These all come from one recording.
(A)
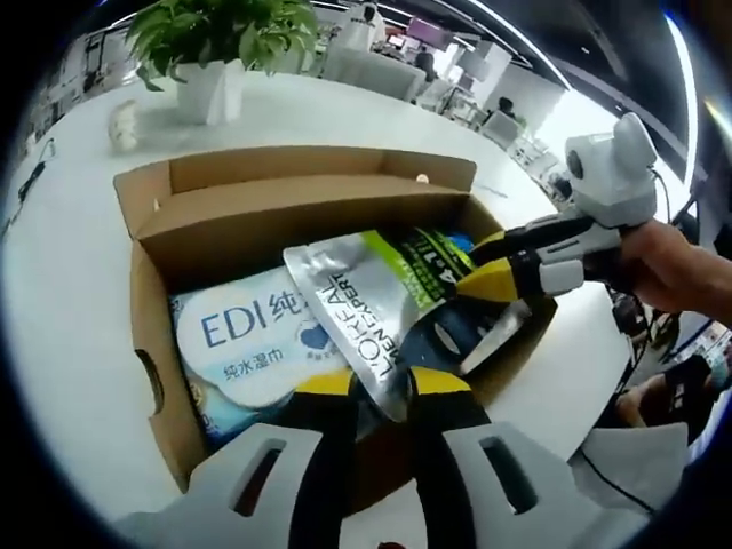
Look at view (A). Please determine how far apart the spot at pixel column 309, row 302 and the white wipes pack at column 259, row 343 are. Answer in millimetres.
36 millimetres.

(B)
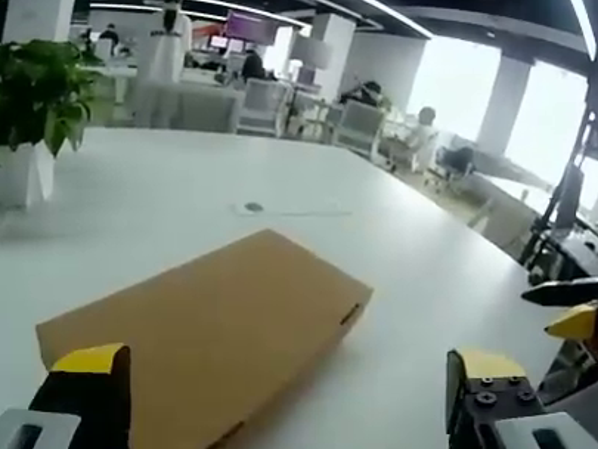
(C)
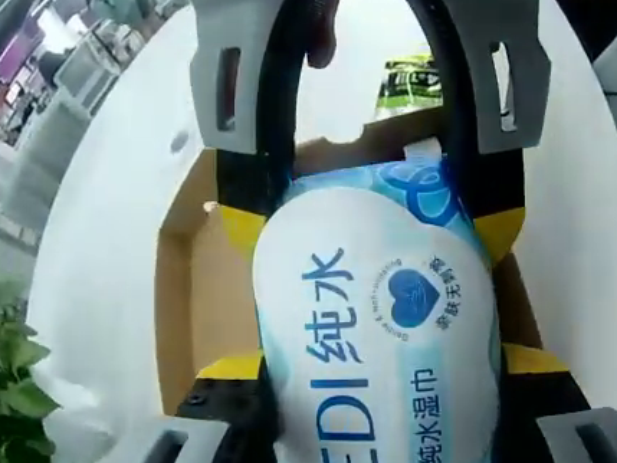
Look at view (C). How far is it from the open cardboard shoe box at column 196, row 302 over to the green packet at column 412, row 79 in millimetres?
344 millimetres.

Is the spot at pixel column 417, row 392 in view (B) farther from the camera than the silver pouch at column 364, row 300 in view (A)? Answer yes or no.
Yes.

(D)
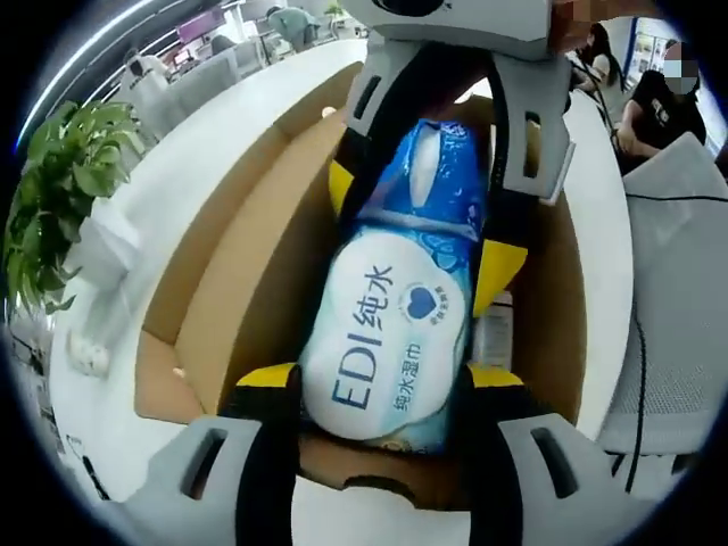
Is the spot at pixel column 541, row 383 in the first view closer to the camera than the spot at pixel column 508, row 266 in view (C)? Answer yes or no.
No.

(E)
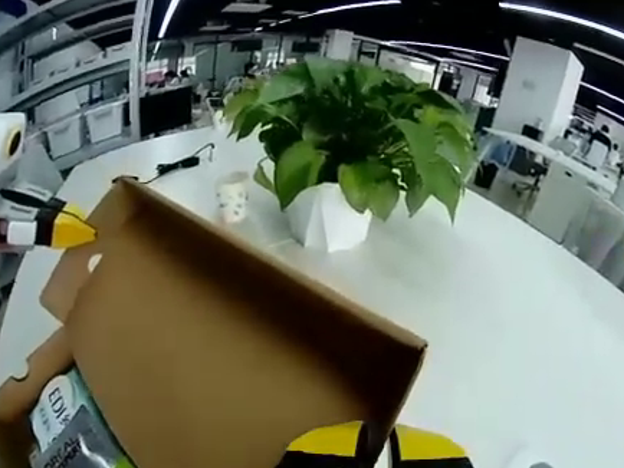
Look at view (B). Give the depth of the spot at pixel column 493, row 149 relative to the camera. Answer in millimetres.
4363 millimetres.

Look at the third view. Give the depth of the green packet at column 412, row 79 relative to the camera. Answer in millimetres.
312 millimetres.

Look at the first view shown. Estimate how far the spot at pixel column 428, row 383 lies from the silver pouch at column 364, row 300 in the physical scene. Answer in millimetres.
62 millimetres.

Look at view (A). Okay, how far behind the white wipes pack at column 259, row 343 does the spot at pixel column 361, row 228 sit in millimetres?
77 millimetres.

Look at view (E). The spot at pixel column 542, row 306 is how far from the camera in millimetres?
389 millimetres.

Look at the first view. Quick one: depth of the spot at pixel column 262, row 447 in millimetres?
50 millimetres.

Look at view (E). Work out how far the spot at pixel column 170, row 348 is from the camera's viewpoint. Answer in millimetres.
167 millimetres.

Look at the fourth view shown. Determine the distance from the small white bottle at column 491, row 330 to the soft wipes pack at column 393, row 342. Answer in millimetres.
72 millimetres.

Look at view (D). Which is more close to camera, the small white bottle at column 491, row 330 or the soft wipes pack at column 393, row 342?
The soft wipes pack.

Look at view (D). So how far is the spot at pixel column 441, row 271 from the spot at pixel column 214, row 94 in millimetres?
1122 millimetres.

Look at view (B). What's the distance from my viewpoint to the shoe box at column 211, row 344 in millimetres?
218 millimetres.

